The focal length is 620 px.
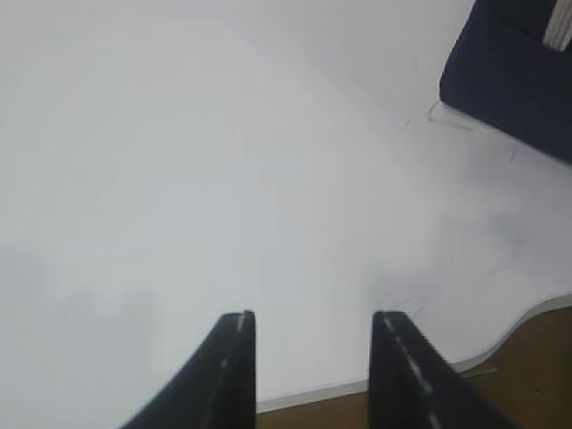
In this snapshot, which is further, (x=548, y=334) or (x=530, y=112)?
(x=548, y=334)

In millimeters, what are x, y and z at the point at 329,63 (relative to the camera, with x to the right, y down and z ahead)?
(34, -118, 485)

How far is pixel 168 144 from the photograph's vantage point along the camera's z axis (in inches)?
17.85

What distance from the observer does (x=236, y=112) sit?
465mm

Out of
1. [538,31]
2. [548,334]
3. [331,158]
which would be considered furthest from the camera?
[548,334]

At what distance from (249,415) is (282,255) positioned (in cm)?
28.4

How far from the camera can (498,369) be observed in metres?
1.113

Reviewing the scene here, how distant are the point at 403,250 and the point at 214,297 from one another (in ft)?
0.389

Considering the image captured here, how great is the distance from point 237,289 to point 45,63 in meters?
0.274

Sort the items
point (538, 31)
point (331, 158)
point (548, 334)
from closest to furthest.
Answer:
point (538, 31) < point (331, 158) < point (548, 334)

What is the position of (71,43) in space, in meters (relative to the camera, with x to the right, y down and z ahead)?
(-0.179, -0.143, 0.527)

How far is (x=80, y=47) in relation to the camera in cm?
52.2

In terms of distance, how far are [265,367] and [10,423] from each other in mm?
140

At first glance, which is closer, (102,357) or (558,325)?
(102,357)

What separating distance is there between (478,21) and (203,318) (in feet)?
0.788

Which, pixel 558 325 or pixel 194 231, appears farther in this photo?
pixel 558 325

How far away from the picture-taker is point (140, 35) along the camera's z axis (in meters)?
0.524

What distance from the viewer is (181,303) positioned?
1.246 feet

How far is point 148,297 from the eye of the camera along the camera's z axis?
385 mm

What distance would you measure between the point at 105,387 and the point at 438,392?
302mm

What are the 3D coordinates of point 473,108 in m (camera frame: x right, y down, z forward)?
(0.128, -0.072, 0.425)

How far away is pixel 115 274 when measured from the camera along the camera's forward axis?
39.6cm

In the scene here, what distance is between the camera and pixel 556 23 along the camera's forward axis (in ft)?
1.067
